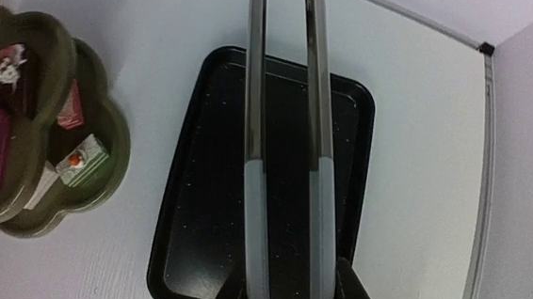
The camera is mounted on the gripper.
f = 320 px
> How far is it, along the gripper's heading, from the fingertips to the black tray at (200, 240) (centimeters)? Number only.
19.3
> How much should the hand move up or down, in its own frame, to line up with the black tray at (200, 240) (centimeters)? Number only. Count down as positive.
21.4
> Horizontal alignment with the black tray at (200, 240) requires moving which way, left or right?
left
